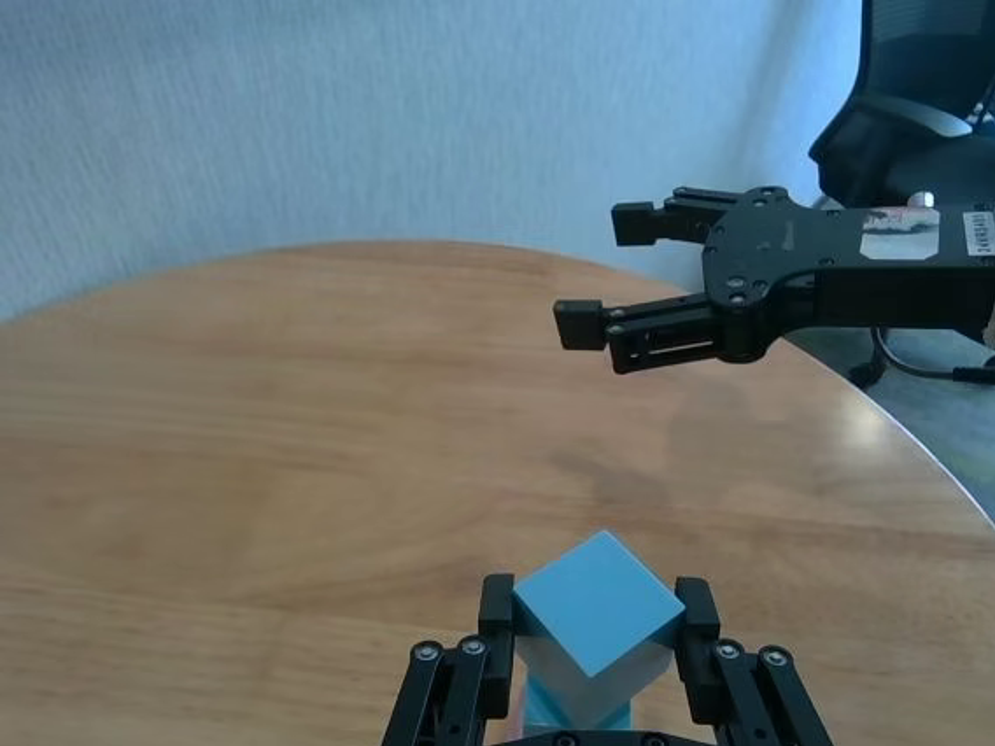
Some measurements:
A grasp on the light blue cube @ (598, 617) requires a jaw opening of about 4 cm.
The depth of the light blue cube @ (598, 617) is 16 cm.
